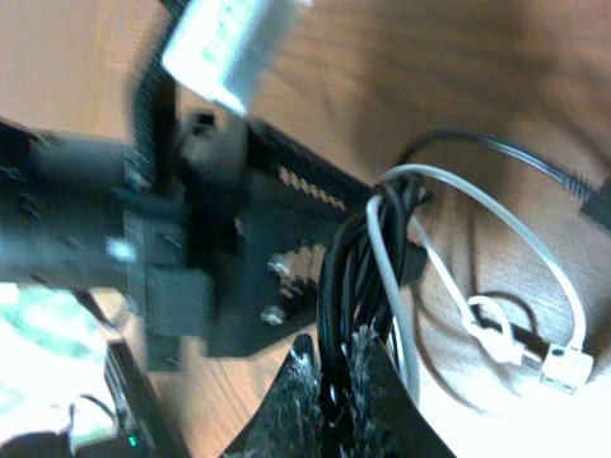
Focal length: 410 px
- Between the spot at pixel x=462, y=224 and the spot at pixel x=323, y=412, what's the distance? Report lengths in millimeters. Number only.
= 151
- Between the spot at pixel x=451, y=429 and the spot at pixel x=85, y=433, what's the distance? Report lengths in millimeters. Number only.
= 441
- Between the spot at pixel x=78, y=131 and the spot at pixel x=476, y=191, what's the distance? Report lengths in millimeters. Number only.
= 851
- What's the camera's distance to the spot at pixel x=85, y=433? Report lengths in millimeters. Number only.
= 475
